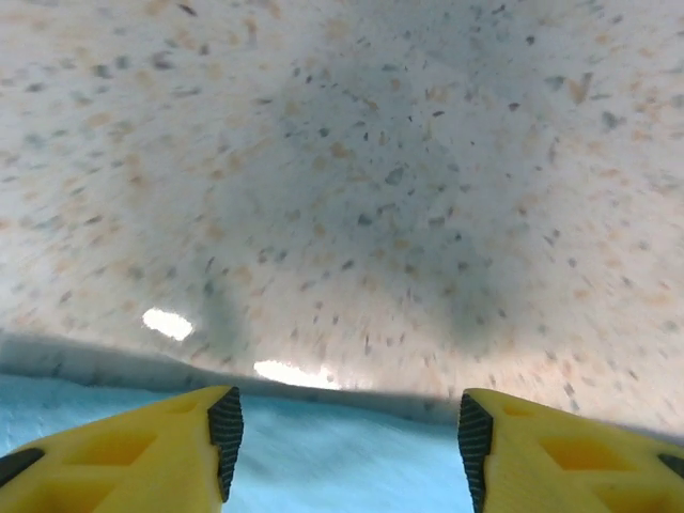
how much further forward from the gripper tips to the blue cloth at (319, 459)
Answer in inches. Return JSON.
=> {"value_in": 0.3}
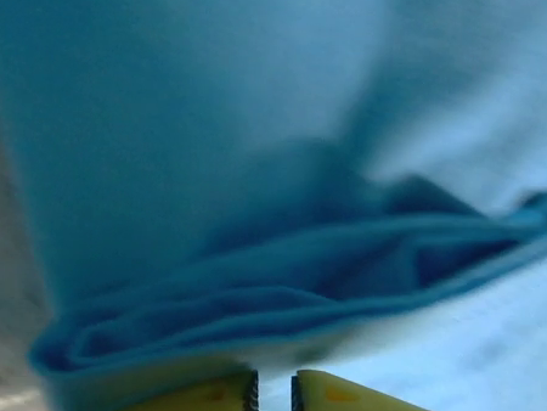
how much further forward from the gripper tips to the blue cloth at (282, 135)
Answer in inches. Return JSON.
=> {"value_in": 0.4}
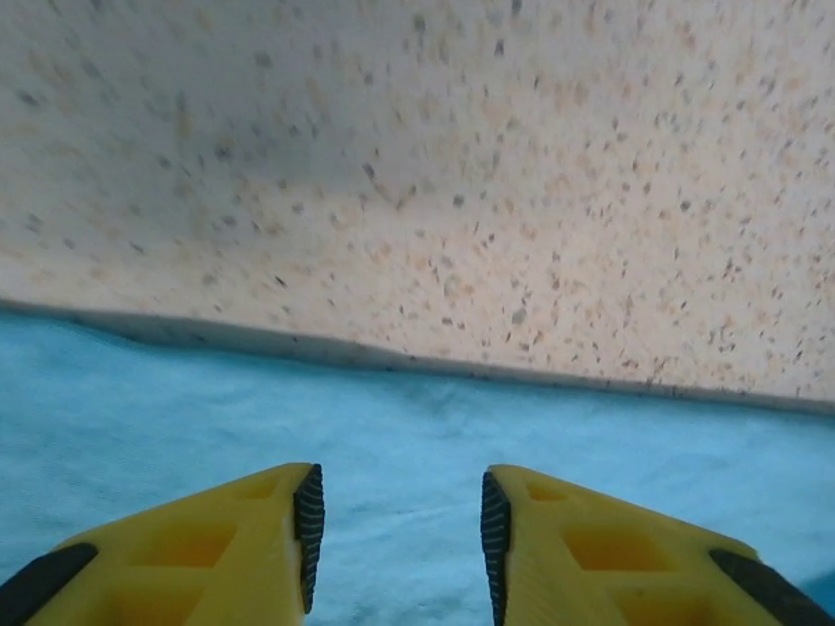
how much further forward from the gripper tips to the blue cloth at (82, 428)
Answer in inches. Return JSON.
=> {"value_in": 1.4}
